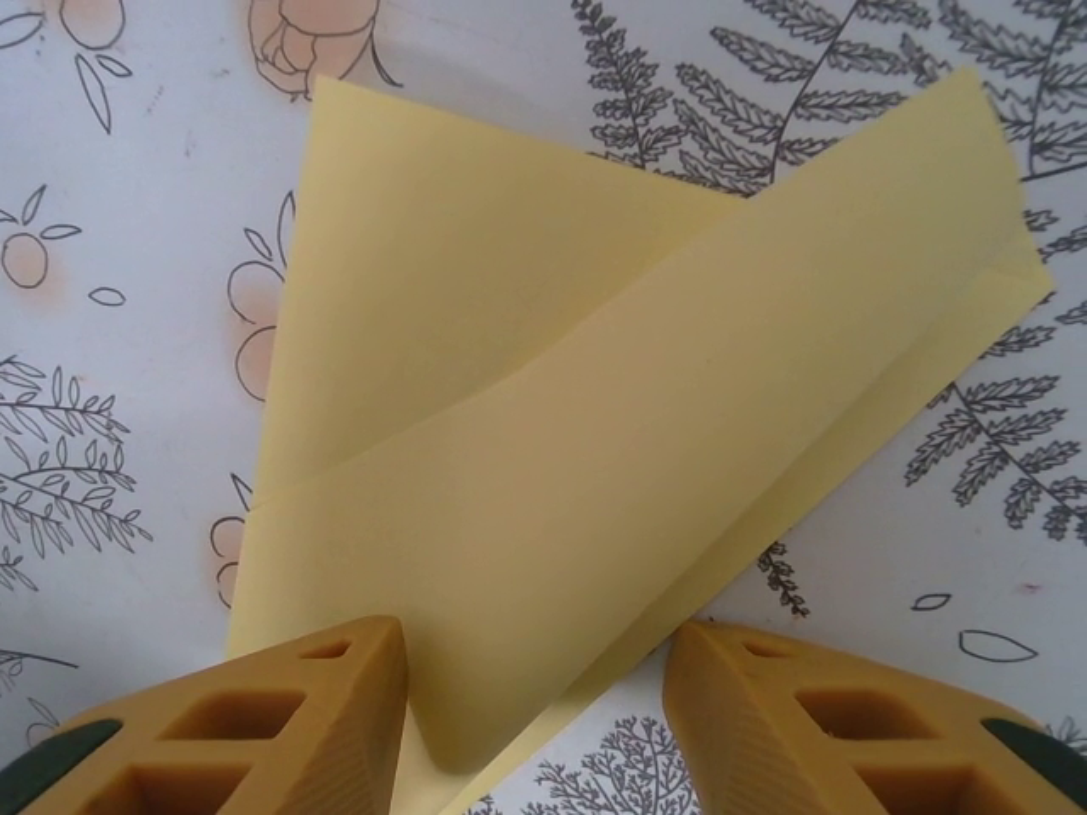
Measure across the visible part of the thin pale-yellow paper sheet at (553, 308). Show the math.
Physical size ≈ 7.6 cm
Opposite edges: (358, 88), (764, 545)
Apparent size = √((764 - 358)² + (545 - 88)²) = 611 px
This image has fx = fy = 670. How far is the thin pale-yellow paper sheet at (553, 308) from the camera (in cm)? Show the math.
Distance from the camera = focal length · physical size / apparent size = 670 · 7.6 / 611 = 8.3 cm
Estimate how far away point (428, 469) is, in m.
0.09
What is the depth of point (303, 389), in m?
0.09
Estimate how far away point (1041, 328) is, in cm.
7.2
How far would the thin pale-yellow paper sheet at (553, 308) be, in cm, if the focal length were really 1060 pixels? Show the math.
Distance from the camera = focal length · physical size / apparent size = 1060 · 7.6 / 611 = 13.2 cm
